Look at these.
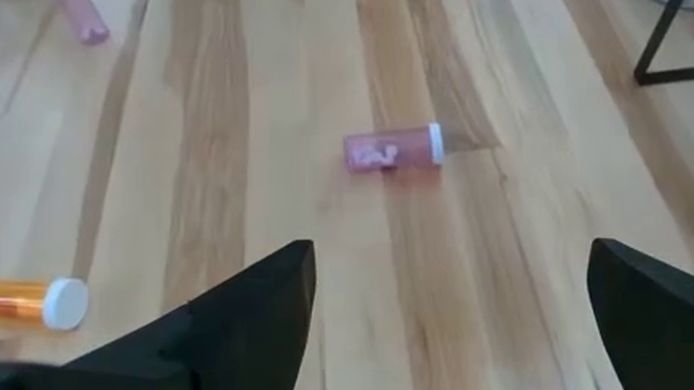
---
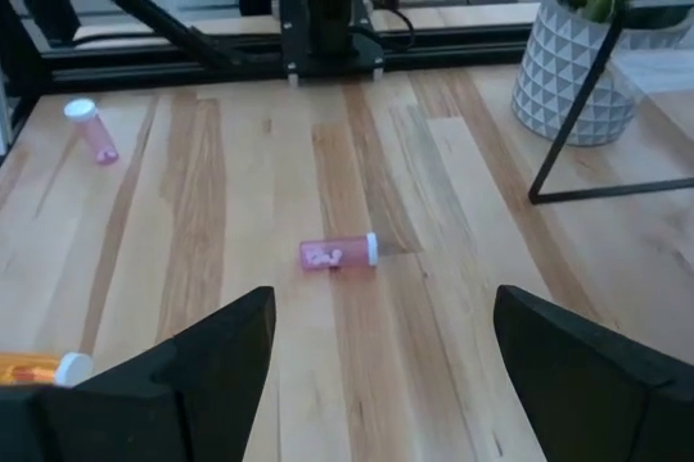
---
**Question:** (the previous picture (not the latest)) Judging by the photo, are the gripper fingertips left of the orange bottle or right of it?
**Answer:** Right

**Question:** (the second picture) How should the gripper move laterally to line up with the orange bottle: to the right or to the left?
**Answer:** Left

